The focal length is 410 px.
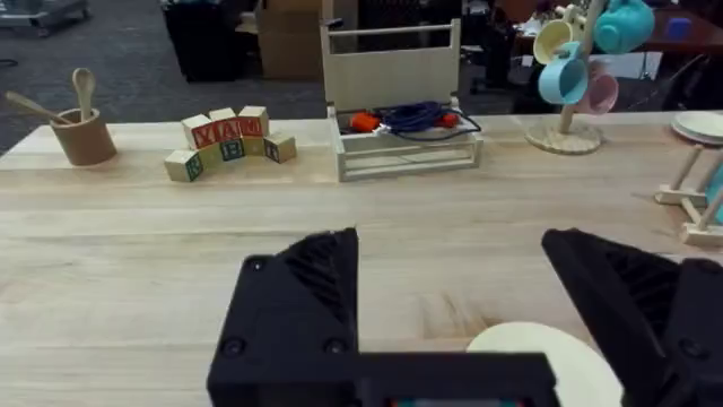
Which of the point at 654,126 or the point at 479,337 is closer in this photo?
the point at 479,337

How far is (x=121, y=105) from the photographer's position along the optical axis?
238.5cm

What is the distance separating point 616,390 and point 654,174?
337mm

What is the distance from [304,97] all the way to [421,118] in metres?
2.04

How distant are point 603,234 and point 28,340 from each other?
54.5cm

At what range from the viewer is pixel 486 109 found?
7.038 feet

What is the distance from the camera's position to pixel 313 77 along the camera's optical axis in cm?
283.0

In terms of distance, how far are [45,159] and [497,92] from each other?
2.08 m

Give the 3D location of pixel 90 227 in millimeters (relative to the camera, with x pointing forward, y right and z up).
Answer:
(457, -297, -22)

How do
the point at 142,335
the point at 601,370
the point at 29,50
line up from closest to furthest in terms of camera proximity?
the point at 601,370
the point at 142,335
the point at 29,50

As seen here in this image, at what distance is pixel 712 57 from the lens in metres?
1.76

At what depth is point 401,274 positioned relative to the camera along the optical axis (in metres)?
0.39

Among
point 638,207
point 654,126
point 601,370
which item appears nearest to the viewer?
point 601,370

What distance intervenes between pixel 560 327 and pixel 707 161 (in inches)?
15.04

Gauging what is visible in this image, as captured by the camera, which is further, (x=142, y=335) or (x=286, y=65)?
(x=286, y=65)

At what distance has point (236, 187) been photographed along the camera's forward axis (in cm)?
51.3

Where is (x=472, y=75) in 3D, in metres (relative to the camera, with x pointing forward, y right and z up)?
(2.543, 0.708, 0.818)

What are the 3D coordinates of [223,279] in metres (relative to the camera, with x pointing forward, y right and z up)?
(0.392, -0.129, -0.069)

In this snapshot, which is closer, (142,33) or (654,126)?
(654,126)

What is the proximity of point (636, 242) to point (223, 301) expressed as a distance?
412 mm

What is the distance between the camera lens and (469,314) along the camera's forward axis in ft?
1.16

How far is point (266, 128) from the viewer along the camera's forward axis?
1.824ft

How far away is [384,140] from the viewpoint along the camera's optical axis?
1.701ft
